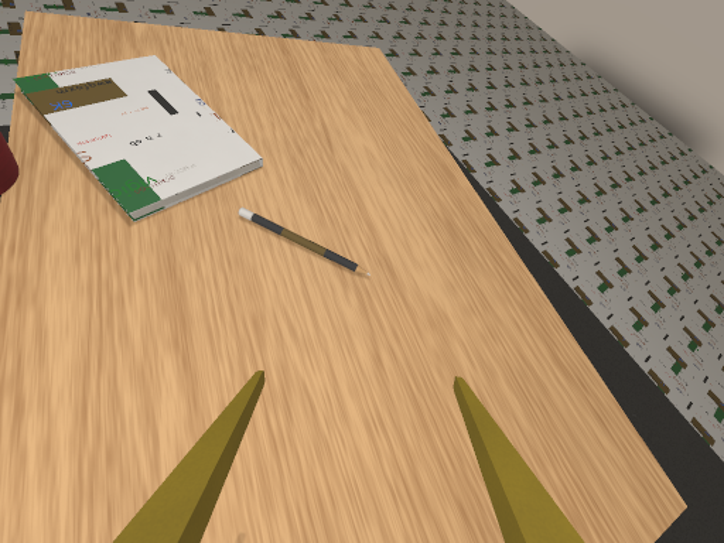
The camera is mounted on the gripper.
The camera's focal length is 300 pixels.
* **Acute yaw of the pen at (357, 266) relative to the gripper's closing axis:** 20°
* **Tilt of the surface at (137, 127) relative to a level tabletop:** 0°
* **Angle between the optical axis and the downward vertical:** 34°
